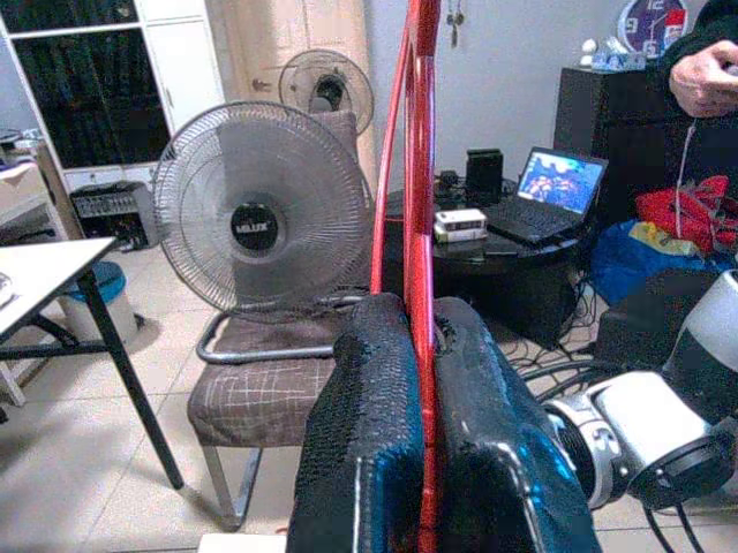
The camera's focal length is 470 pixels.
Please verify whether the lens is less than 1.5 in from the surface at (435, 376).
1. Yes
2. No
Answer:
2
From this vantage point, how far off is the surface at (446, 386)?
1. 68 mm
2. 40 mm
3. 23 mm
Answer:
1
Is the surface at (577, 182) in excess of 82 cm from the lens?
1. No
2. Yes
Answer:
2
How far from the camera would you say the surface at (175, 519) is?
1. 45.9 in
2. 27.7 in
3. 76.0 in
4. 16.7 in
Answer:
1
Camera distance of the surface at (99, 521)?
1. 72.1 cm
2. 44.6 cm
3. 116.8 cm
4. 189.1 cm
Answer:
3
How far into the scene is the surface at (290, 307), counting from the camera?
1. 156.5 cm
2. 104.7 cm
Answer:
2
